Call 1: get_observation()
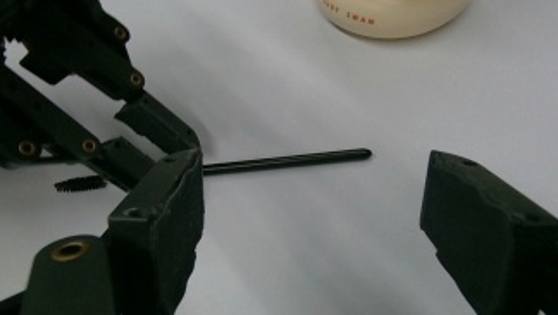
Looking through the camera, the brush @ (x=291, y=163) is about 195 mm away.
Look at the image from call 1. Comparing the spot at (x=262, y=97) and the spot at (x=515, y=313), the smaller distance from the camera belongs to the spot at (x=515, y=313).
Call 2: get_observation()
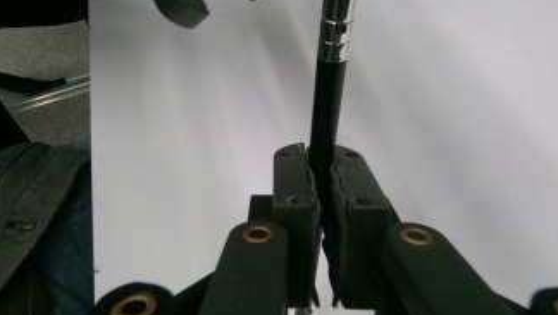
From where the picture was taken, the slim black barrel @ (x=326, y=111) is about 86 mm away.
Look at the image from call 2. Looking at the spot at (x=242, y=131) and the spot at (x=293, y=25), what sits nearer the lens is the spot at (x=242, y=131).
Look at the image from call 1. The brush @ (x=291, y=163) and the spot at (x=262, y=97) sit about 52 mm from each other.
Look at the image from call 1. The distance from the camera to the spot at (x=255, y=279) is 168 mm.
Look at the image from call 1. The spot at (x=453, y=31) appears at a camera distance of 229 mm.
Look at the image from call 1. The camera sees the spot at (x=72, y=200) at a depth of 209 mm.
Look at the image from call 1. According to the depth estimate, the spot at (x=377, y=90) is 213 mm from the camera.
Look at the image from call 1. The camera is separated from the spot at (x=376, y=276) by 160 mm.
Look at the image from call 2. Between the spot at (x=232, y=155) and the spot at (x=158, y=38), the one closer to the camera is the spot at (x=232, y=155).
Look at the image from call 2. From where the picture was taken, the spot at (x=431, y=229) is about 73 mm away.
